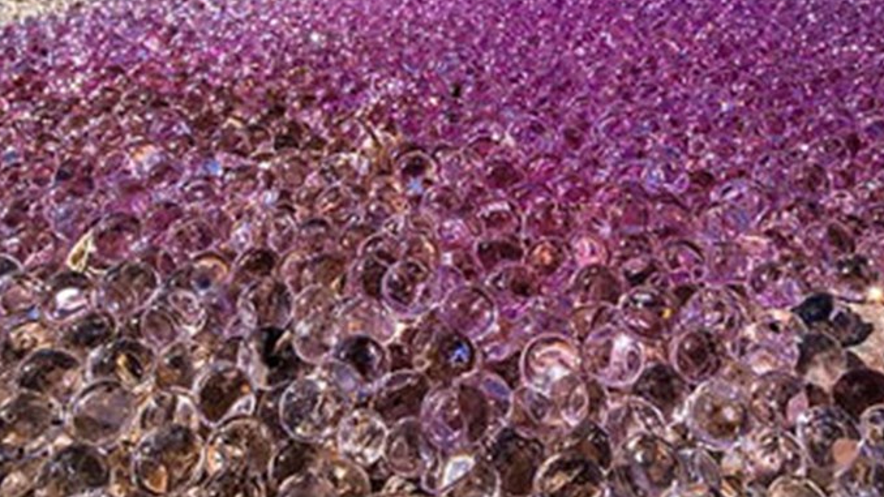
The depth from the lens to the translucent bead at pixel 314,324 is 24.5 centimetres.
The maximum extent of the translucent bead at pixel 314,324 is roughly 1.5 centimetres.
